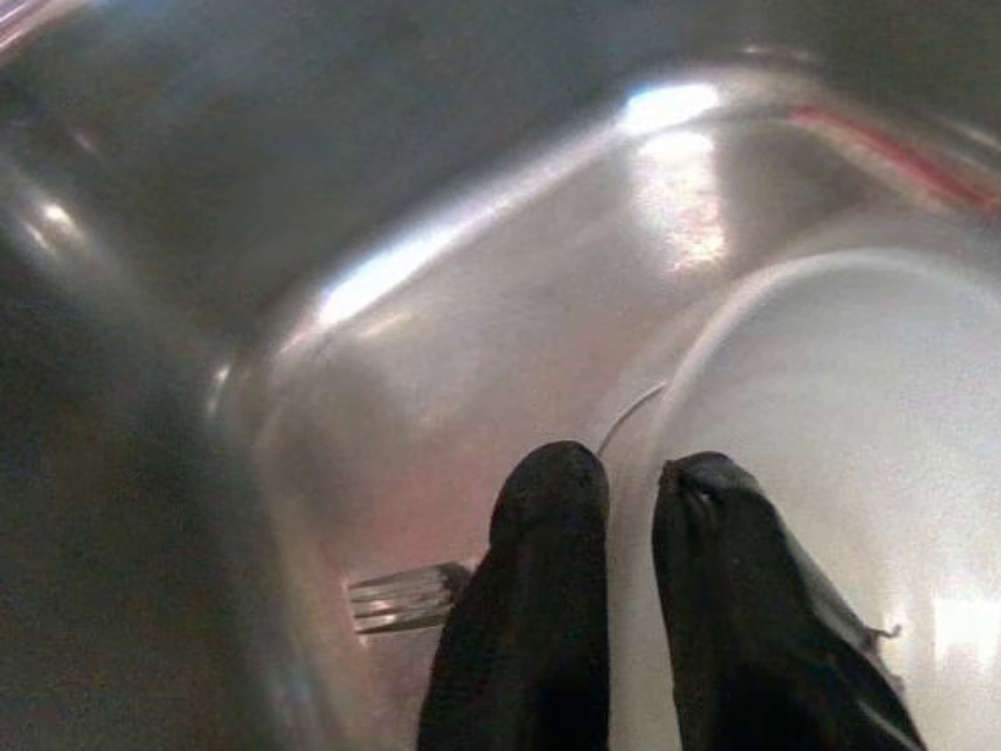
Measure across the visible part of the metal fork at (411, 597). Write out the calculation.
Real span ≈ 2.1 cm
Endpoints: (408, 571), (415, 628)
Span in pixels = √((415 - 408)² + (628 - 571)²) = 57 px
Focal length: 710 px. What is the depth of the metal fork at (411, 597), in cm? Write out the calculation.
Distance from the camera = focal length · real span / span in pixels = 710 · 2.1 / 57 = 26.2 cm
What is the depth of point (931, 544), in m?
0.154
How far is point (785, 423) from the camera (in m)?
0.144
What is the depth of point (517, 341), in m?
0.296
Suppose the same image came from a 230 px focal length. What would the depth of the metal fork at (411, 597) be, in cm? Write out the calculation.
Distance from the camera = focal length · real span / span in pixels = 230 · 2.1 / 57 = 8.5 cm
